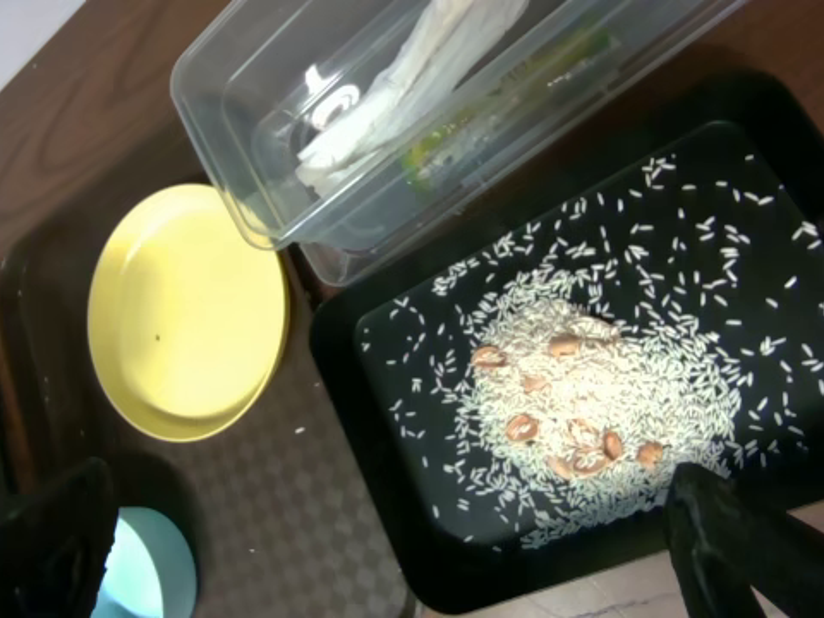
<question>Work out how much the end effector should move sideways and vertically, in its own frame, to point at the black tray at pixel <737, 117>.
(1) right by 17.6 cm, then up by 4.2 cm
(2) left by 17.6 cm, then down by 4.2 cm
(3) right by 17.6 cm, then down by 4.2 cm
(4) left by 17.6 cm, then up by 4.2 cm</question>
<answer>(1)</answer>
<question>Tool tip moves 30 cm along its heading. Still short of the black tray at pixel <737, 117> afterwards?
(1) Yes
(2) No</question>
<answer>(2)</answer>
